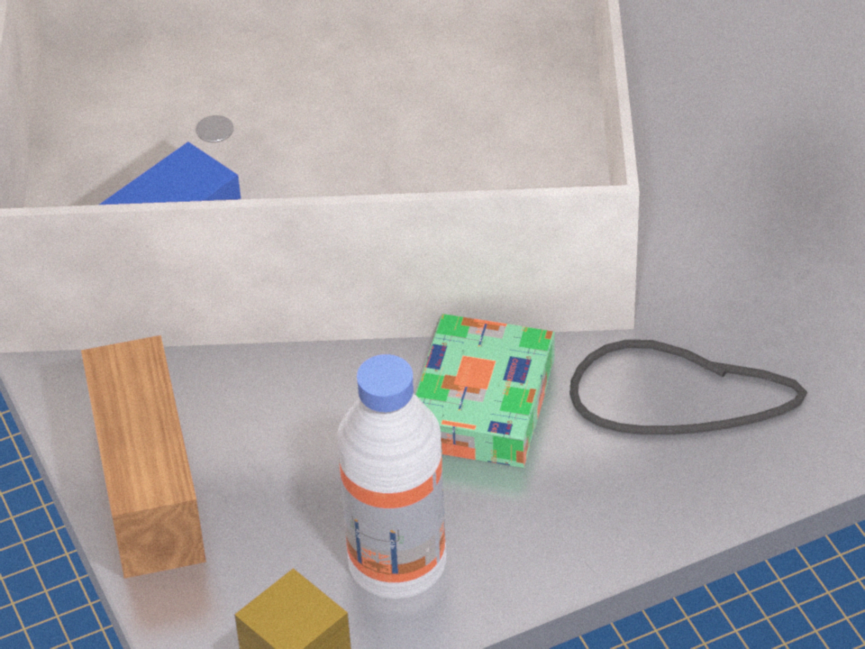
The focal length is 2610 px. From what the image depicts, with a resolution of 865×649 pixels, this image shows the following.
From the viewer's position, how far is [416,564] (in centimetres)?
148.5

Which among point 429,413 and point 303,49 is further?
point 303,49

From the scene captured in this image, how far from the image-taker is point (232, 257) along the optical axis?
1.585 meters

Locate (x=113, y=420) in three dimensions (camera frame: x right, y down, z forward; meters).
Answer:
(-0.186, 0.056, 1.525)

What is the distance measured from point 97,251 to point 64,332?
7.6 centimetres

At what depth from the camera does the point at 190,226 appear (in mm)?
1565

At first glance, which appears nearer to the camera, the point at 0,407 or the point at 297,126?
the point at 297,126

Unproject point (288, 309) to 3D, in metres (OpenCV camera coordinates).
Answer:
(-0.089, -0.009, 1.620)

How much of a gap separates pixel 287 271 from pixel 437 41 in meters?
0.298

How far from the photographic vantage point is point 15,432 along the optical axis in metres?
2.835

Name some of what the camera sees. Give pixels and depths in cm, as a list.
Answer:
- bottle (392,483): 142.7 cm
- block (143,457): 150.5 cm

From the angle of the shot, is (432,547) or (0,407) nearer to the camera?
(432,547)

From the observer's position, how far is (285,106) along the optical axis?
1785mm

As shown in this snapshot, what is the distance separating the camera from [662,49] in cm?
181.8

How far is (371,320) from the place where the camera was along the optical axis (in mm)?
1629

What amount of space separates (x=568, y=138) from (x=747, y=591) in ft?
3.326

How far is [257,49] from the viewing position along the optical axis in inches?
71.90

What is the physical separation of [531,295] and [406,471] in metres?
0.229
